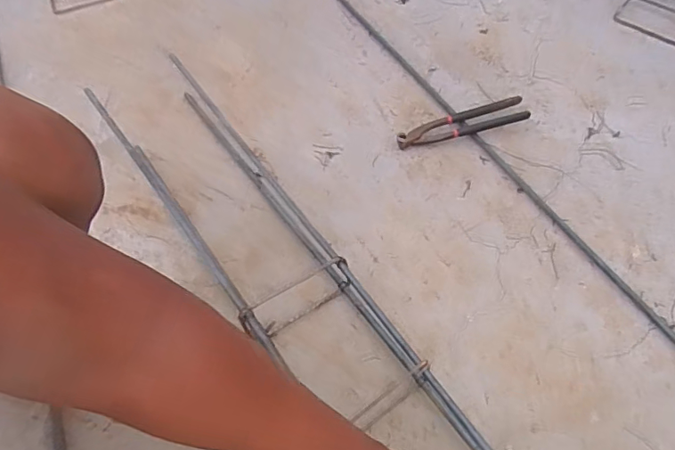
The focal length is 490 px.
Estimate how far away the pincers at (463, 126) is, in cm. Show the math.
Edges: (398, 146), (528, 108)
True size ≈ 22.5 cm
Size in the image = √((528 - 398)² + (146 - 108)²) = 135 px
Distance from the camera = focal length × true size / size in the image = 490 × 22.5 / 135 = 81.7 cm
